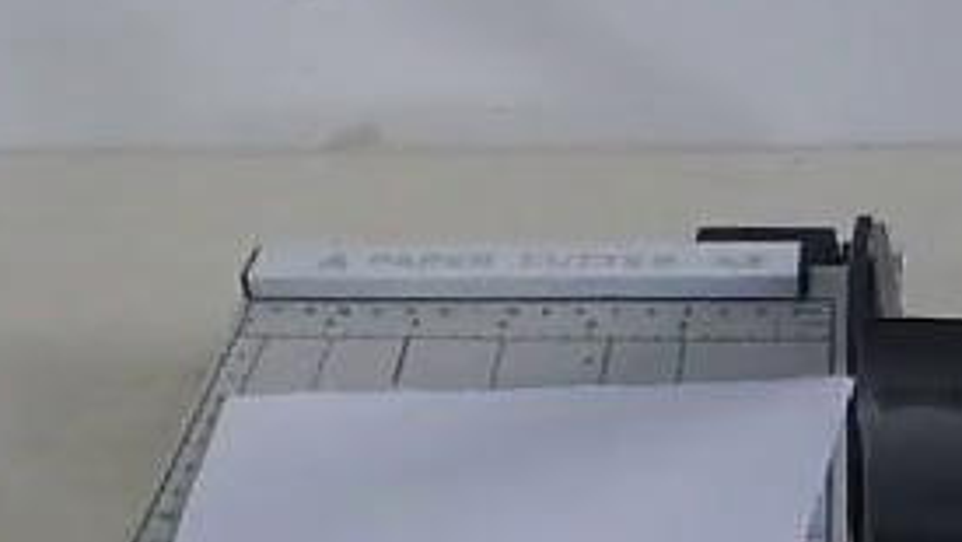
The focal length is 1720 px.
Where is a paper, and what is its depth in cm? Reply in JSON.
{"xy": [571, 526], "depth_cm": 41.9}
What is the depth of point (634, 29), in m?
0.610
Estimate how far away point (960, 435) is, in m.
0.218
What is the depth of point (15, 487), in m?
0.530
